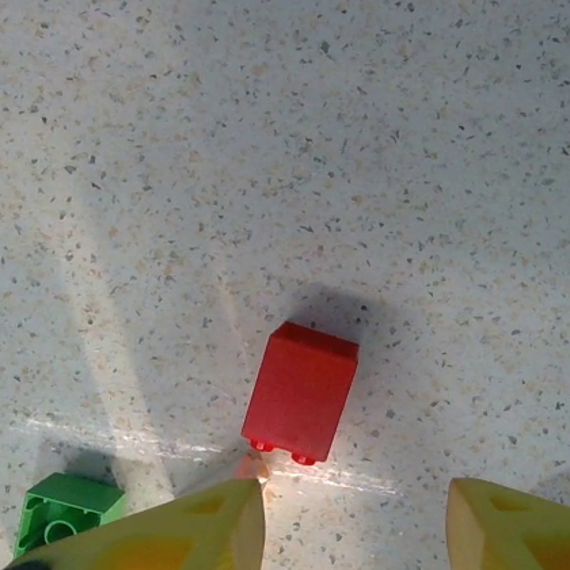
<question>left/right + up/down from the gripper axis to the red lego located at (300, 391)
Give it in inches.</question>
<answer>The alignment correction needed for the red lego located at (300, 391) in the end effector's frame is 0.7 inches to the left and 1.3 inches down.</answer>
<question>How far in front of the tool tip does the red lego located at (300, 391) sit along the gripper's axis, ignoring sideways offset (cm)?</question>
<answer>The red lego located at (300, 391): 8.3 centimeters.</answer>
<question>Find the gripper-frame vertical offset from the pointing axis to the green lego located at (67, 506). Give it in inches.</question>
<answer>In gripper coordinates, the vertical correction needed to align with the green lego located at (67, 506) is 3.6 inches down.</answer>
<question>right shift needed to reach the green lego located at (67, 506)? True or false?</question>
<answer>false</answer>
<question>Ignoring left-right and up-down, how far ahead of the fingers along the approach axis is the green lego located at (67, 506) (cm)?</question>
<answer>Looks like 8.5 centimeters.</answer>
